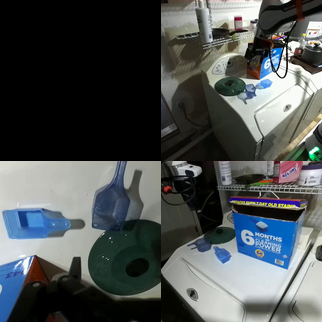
d_depth(the green round disc at [105, 272], the point at [128, 173]) - 11.0 centimetres
the deeper bright-blue scoop at [26, 223] depth estimate - 39.3 centimetres
the point at [28, 212] depth - 38.2 centimetres
distance camera to the point at [153, 208] - 38.0 centimetres
